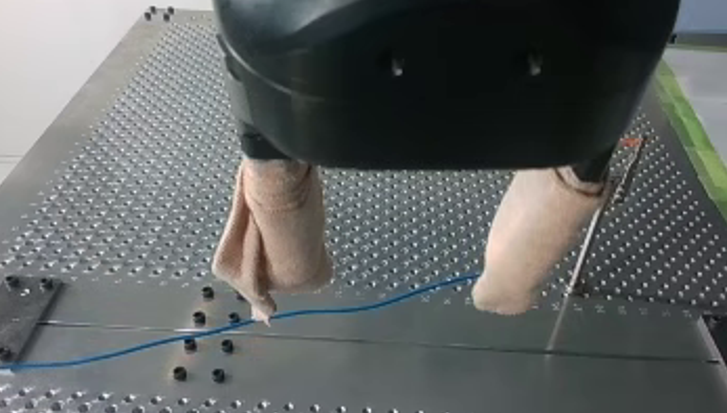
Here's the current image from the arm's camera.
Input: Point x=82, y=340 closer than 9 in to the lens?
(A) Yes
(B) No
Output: B
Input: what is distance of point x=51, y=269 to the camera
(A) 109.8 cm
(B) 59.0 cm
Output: B
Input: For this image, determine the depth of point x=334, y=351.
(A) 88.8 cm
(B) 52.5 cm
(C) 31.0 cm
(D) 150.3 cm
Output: B
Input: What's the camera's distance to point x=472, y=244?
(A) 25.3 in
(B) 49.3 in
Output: A
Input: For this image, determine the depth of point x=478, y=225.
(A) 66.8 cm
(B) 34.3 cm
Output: A
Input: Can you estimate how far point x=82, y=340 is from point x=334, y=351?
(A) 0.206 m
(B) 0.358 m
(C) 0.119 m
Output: A
